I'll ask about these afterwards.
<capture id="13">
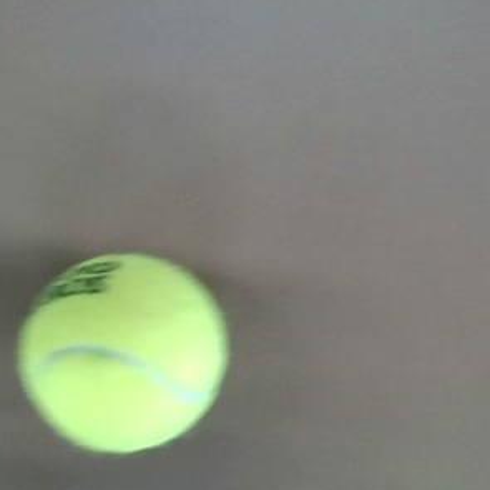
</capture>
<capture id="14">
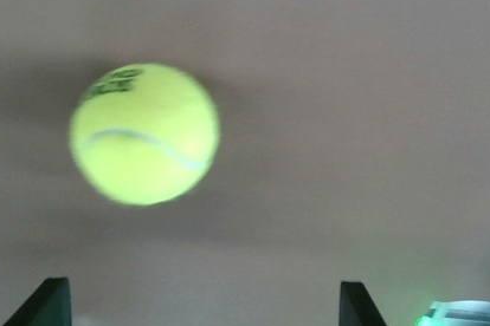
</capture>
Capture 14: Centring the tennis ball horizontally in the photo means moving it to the right.
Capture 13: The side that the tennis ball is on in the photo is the left.
